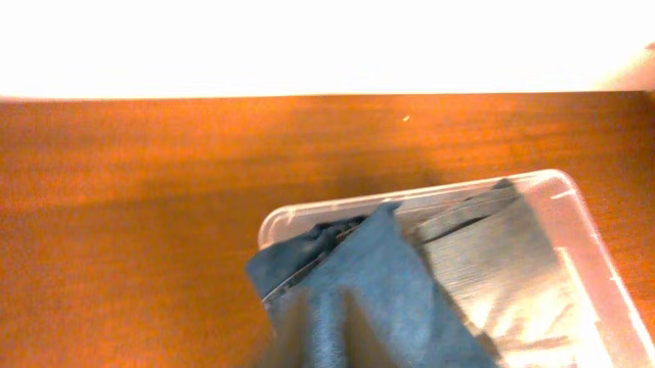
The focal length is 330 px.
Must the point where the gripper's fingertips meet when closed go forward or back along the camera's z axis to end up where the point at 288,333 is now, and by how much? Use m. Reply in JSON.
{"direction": "back", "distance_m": 0.018}

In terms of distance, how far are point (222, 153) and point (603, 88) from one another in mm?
807

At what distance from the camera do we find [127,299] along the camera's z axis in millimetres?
356

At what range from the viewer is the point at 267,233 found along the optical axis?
285 mm

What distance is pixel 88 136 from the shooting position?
15.98 inches

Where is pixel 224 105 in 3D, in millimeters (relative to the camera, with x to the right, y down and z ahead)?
(-147, -112, 470)

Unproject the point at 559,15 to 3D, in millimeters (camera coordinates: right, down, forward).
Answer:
(334, -246, 476)

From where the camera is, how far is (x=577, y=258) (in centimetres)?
40.3

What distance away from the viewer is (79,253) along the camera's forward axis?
1.181 ft

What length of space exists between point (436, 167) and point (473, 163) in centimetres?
7.3

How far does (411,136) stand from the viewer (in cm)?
53.8

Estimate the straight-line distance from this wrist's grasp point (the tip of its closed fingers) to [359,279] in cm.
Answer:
21.0

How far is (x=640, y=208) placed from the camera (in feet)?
2.038

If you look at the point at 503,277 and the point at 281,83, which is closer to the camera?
the point at 503,277

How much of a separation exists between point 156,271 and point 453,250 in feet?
1.080

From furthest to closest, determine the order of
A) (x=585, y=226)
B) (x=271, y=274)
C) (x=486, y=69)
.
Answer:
(x=486, y=69) > (x=585, y=226) > (x=271, y=274)

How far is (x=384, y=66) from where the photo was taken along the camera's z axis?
1.678 feet

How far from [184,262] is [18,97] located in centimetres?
28.8

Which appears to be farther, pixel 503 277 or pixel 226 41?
pixel 226 41

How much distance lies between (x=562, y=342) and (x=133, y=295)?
0.446 metres

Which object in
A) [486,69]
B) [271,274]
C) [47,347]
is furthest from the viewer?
[486,69]

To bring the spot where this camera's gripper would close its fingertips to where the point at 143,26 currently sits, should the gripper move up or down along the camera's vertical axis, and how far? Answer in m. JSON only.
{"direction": "up", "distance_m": 0.209}

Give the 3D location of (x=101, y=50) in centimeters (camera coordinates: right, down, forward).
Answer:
(-26.3, -15.6, 38.1)

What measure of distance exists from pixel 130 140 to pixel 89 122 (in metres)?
0.054

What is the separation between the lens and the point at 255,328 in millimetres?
68

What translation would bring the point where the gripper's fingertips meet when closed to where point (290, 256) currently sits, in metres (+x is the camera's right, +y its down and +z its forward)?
(-0.031, 0.025, 0.182)
